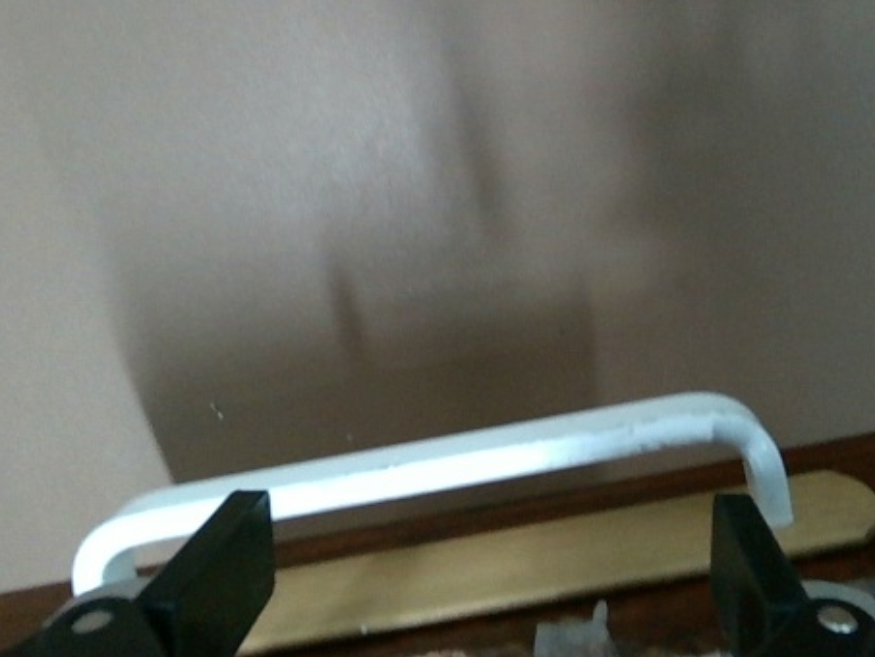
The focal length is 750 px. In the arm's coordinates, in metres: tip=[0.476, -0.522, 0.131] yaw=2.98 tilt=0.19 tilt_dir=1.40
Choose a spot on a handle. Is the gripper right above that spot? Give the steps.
Handle: pixel (499, 458)
Going straight down, the gripper lands at: (496, 485)
Offset right in the picture ≈ 0.001 m
Offset up in the picture ≈ 0.007 m
Picture right, in the arm's axes = (cos(yaw), sin(yaw)) = (cos(2.98), sin(2.98)) = (-0.987, 0.161)
Picture up, in the arm's axes = (-sin(yaw), cos(yaw)) = (-0.161, -0.987)
Move = offset right × picture right + offset up × picture up = 0.001 × (-0.987, 0.161) + 0.007 × (-0.161, -0.987) = (-0.002, -0.007) m
Goal = tip + move = (0.476, -0.522) + (-0.002, -0.007) = (0.474, -0.529) m
Distance to move = √((-0.002)² + (-0.007)²) = 0.007 m
Lined up (within 0.02 m)? 0.007 < 0.02, so yes
